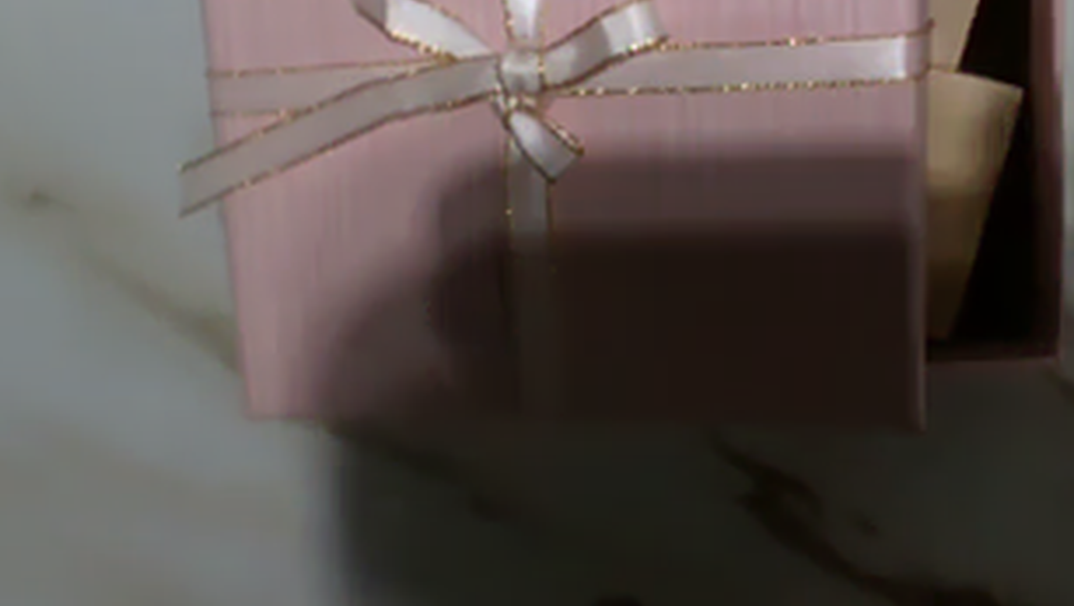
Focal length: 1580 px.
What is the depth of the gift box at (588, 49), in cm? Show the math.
Physical size ≈ 15.0 cm
Edge pixels: (212, 56), (936, 44)
Size in the image = √((936 − 212)² + (56 − 44)²) = 724 px
Depth = focal length × physical size / size in the image = 1580 × 15.0 / 724 = 32.7 cm
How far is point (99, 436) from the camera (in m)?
0.427
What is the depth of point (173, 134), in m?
0.408
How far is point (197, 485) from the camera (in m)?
0.430
